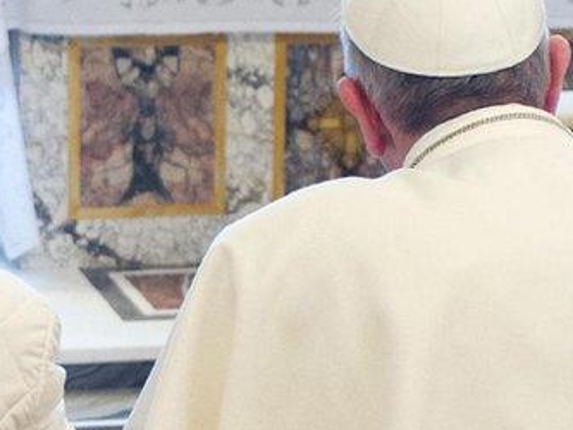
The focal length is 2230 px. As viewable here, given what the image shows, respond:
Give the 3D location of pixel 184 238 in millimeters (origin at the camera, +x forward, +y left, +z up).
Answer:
(8086, 367, -84)

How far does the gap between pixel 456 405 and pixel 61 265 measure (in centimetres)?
589

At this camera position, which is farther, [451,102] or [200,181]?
[200,181]

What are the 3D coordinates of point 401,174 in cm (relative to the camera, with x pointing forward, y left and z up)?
(225, -11, 4)

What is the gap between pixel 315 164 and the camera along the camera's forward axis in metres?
8.27

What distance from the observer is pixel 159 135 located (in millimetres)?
8046

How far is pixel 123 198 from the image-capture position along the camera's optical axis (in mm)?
8003

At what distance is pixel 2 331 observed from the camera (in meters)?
2.04

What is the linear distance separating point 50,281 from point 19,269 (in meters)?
0.24

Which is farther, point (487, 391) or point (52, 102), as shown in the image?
point (52, 102)

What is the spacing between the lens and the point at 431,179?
7.30 ft

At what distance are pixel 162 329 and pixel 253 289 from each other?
16.2 ft

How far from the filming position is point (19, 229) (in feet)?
25.8

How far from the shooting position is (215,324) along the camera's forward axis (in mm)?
2218

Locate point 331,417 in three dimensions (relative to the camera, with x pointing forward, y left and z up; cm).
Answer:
(219, -4, -20)

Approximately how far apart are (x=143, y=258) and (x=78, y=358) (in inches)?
51.3

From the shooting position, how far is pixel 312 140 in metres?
8.24

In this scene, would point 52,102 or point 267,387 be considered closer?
point 267,387

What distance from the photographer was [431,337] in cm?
216

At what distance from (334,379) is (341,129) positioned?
6.07m

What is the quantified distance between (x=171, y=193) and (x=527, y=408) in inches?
233
